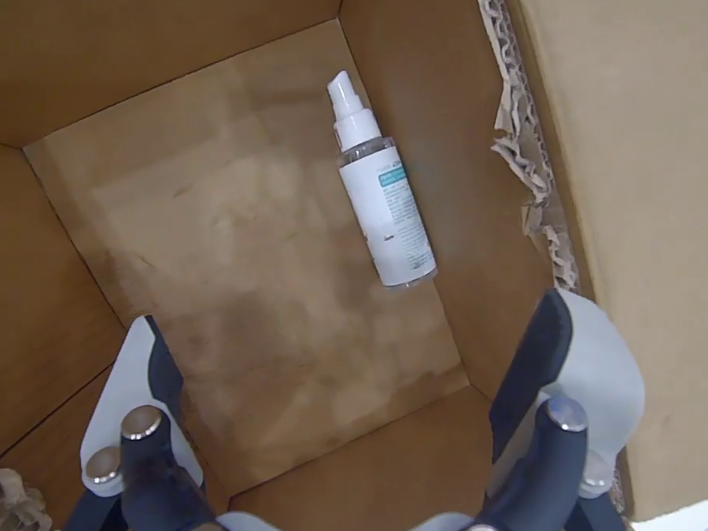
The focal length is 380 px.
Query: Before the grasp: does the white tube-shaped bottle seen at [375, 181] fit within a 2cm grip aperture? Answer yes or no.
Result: no
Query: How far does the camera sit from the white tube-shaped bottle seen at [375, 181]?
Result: approximately 23.4cm
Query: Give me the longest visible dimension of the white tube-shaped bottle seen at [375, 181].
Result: approximately 14.2cm
